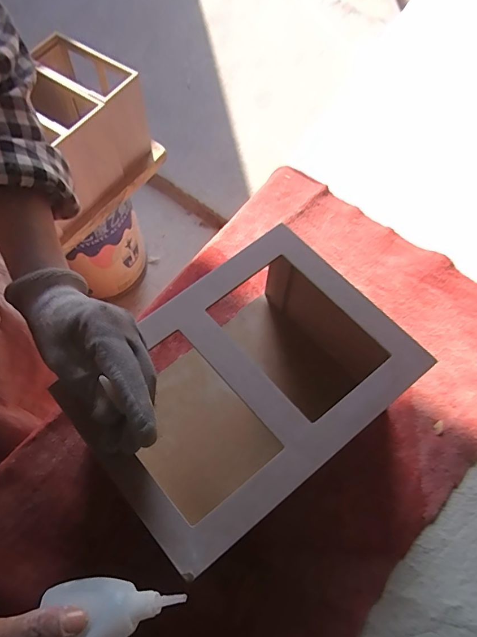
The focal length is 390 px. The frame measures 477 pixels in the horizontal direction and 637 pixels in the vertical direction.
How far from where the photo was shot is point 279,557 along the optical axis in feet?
1.154

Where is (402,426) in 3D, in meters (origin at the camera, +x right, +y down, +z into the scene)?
(0.181, 0.124, 0.434)

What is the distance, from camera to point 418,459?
0.415 meters

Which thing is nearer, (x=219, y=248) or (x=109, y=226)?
(x=219, y=248)

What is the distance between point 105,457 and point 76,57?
48.07 inches

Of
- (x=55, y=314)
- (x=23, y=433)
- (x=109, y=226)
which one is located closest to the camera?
(x=55, y=314)

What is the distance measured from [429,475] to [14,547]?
440 millimetres

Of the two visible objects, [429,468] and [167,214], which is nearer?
[429,468]

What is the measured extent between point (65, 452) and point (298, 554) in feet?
0.885

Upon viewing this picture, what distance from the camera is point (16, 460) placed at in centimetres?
39.0

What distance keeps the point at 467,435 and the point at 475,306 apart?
0.172 metres

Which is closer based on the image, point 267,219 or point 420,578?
point 420,578

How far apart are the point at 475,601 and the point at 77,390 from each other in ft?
1.369

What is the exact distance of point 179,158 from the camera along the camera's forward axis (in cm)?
186.3

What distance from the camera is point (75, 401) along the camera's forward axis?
0.287 meters

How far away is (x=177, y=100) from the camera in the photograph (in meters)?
1.908

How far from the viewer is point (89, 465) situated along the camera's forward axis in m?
0.396

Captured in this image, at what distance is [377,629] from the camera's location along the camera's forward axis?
33.0cm

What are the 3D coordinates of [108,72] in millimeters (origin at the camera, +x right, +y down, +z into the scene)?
(-347, -614, 1148)

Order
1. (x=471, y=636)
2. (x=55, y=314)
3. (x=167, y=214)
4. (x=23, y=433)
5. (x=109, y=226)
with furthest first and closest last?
1. (x=167, y=214)
2. (x=109, y=226)
3. (x=23, y=433)
4. (x=471, y=636)
5. (x=55, y=314)

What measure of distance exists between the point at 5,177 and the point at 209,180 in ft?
5.034

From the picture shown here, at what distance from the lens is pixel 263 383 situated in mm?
330

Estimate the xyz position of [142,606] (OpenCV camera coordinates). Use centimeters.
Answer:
(-6.1, 18.2, 21.3)
